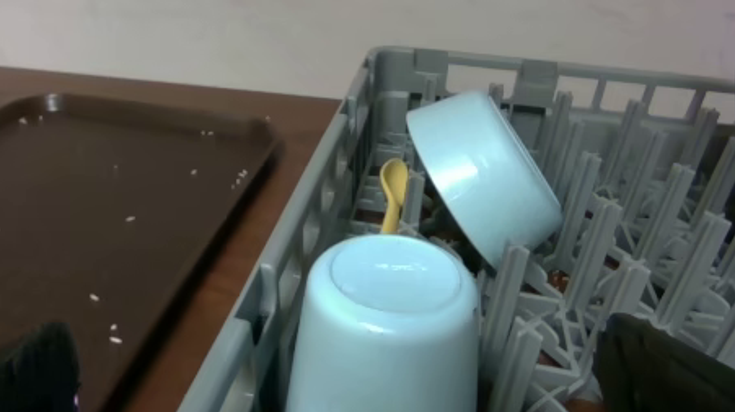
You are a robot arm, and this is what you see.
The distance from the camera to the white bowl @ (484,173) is 11.2 inches.
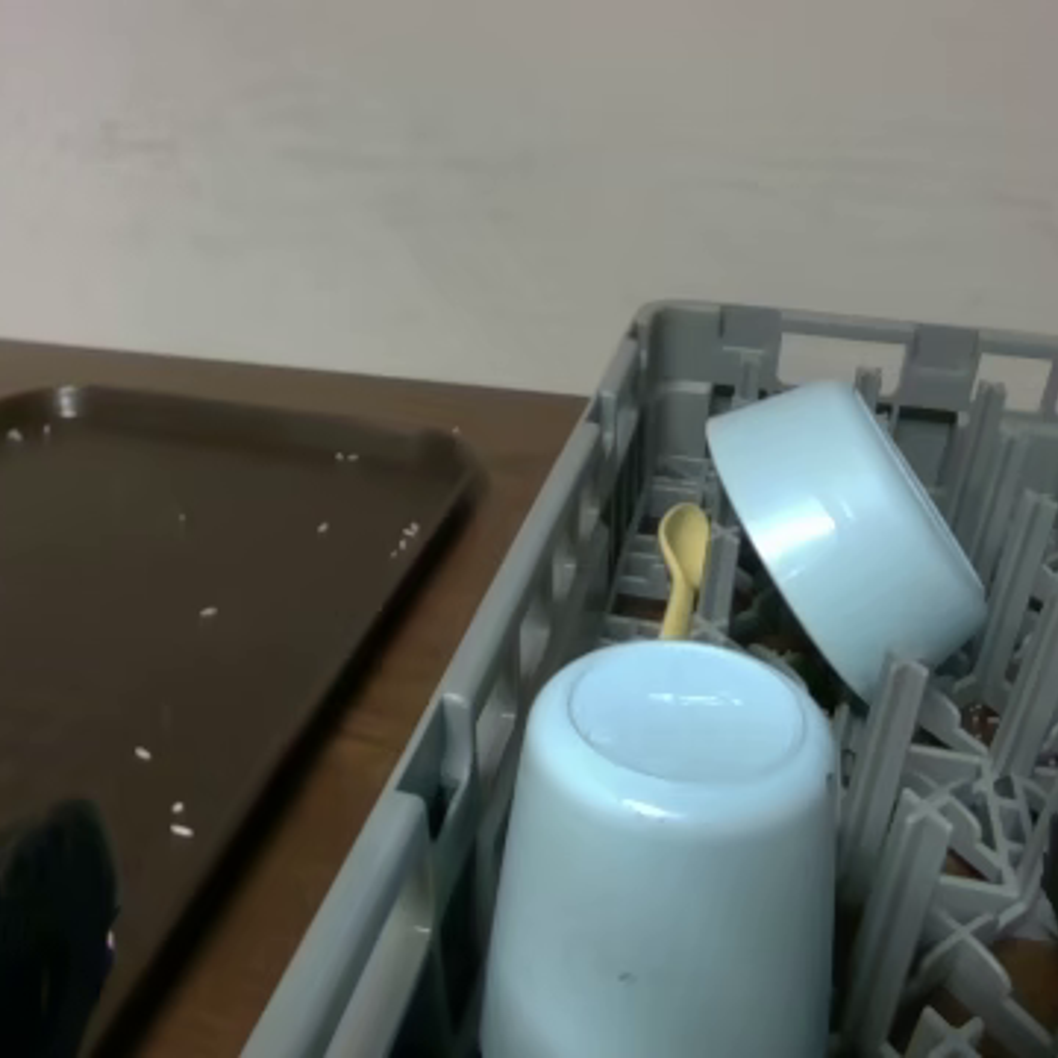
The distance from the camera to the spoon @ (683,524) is 16.4 inches.
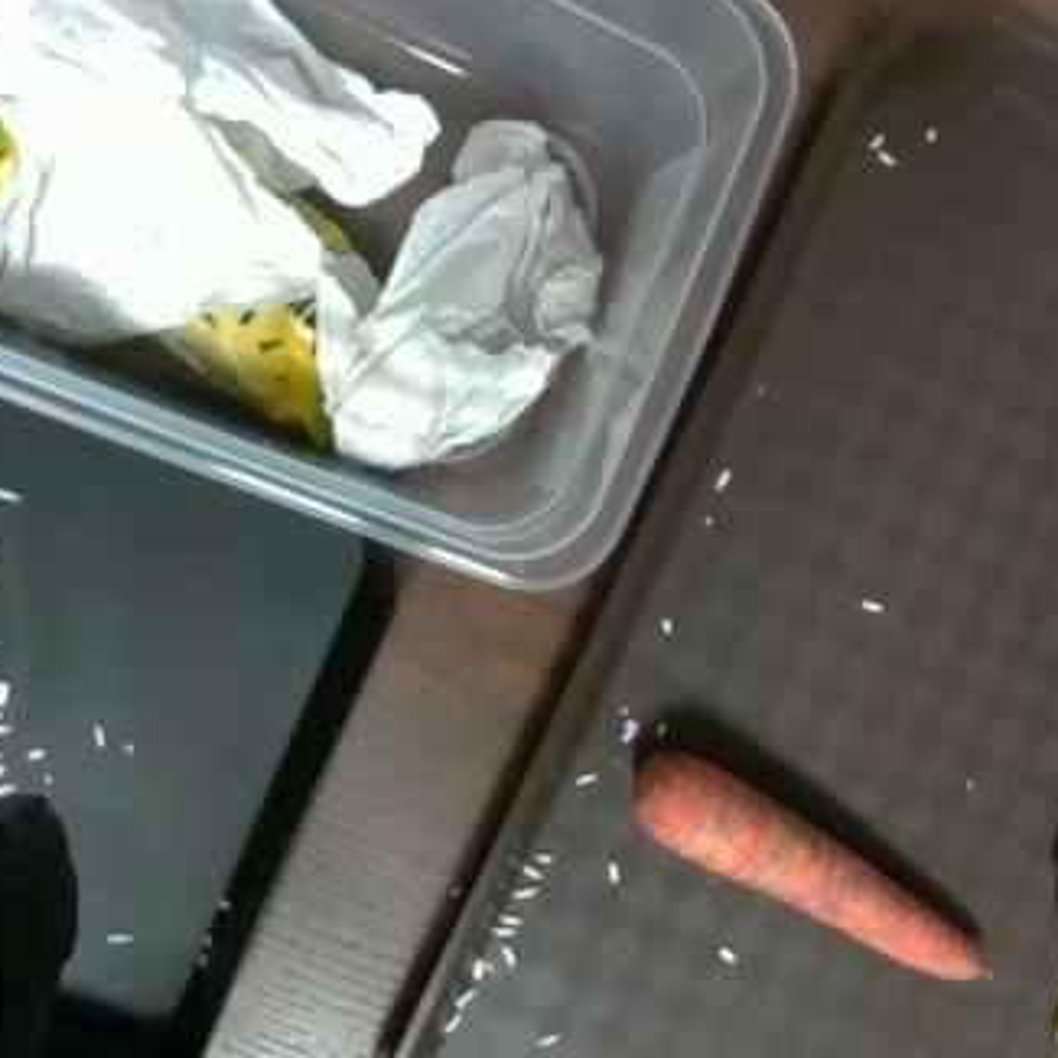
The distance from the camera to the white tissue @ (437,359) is 10.2 inches.
